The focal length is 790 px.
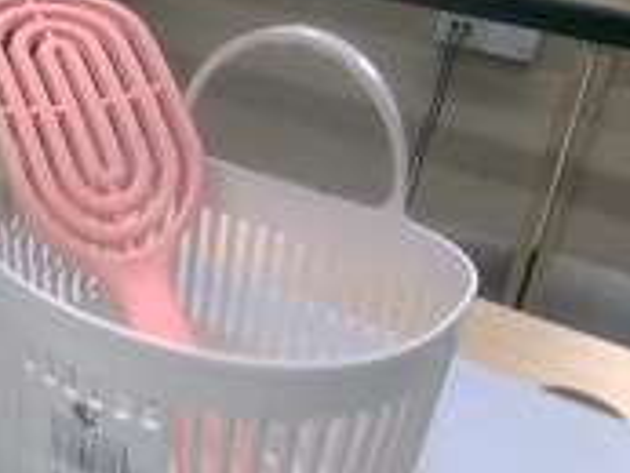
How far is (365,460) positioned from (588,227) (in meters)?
1.35

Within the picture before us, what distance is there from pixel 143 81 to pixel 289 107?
1324 mm

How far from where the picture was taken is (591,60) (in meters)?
1.36

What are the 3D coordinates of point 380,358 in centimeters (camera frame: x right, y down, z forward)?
(1.6, 3.0, 19.8)

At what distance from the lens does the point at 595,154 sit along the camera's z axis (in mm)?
1426

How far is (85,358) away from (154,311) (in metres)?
0.06

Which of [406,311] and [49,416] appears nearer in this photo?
[49,416]

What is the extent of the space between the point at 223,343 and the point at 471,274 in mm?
118

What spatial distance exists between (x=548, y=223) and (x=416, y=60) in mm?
386

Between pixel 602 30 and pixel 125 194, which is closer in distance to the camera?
pixel 125 194

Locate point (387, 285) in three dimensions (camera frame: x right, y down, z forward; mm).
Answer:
(24, 17, 277)

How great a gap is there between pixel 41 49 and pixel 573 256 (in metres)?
1.36

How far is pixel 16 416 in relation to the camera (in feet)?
0.75

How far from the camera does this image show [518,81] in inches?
55.59

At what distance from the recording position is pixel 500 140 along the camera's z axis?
146.7cm

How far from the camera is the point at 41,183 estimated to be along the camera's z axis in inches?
9.89

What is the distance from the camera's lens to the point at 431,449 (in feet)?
1.07

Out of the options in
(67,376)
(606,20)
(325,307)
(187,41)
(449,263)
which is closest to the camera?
(67,376)

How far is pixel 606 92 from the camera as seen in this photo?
1378mm

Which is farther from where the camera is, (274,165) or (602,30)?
(274,165)

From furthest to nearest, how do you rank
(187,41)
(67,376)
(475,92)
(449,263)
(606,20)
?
(187,41) > (475,92) > (606,20) > (449,263) > (67,376)

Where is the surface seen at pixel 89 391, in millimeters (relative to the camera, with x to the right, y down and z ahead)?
(-60, 41, 204)

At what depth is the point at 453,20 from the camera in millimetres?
1378
